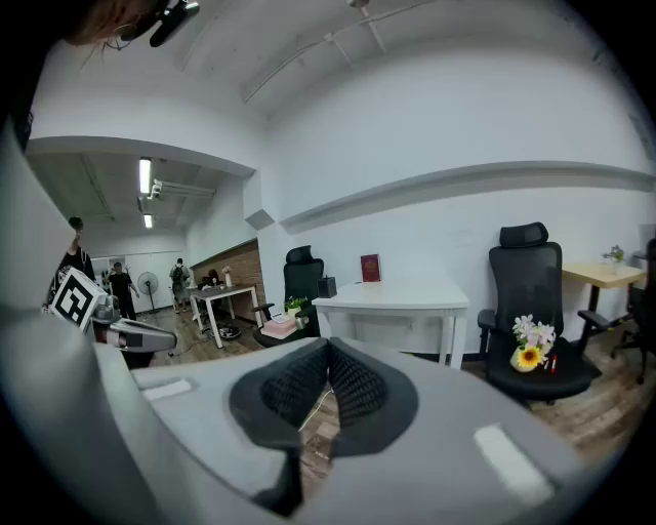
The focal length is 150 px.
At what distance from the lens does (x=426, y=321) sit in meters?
1.078

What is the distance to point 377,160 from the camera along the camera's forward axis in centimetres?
104.1

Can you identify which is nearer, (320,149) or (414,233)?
(414,233)

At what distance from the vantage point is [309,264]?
1.493 metres

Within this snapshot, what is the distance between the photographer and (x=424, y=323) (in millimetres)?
1087

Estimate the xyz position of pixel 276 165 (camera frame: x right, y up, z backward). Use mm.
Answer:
(-637, 1146, -1619)

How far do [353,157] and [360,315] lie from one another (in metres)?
1.394

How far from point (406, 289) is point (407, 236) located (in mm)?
488

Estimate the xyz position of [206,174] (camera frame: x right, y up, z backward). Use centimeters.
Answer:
(-253.9, 179.5, -244.6)

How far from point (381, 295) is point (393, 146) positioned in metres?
1.092

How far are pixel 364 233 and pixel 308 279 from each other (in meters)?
0.677

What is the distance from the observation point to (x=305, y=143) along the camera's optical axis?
137.3 cm

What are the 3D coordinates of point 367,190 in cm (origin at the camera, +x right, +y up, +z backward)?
(29.3, 55.9, -112.7)

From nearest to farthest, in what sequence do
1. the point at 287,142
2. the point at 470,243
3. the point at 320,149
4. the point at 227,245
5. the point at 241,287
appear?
the point at 470,243 < the point at 320,149 < the point at 287,142 < the point at 241,287 < the point at 227,245

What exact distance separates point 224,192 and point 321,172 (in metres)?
2.308

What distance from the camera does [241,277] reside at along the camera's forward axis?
2575 mm

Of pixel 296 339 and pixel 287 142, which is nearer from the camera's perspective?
pixel 296 339

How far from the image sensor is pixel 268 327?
118.4 cm

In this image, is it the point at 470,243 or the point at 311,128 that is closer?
the point at 470,243

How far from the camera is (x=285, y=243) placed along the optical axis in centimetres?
173.2

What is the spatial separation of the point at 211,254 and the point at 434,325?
13.406ft

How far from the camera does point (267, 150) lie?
1684 millimetres

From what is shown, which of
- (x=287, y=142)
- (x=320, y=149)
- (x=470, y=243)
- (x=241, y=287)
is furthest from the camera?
(x=241, y=287)
